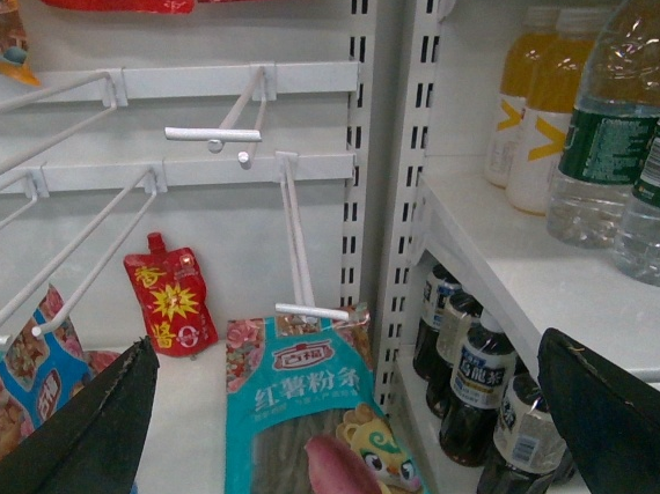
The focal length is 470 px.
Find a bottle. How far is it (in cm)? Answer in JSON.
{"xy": [540, 19], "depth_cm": 43.4}
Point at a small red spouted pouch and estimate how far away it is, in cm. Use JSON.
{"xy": [167, 279], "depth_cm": 59.7}
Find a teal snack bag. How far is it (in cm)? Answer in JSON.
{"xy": [316, 455], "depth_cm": 44.6}
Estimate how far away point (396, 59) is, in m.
0.528
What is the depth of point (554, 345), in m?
0.095
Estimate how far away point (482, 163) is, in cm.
56.6
